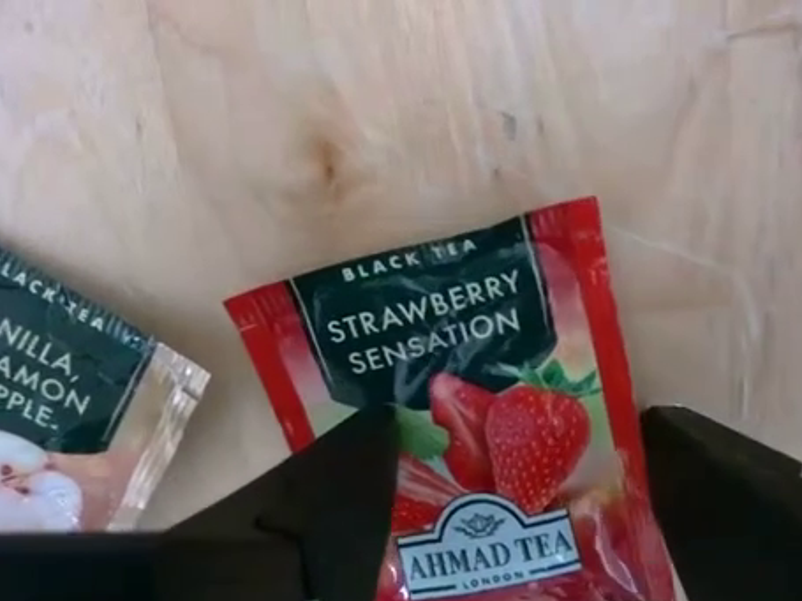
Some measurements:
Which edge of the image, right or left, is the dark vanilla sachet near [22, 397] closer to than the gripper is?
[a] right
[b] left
b
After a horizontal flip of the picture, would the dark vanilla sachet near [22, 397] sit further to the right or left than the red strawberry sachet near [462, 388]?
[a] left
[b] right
b
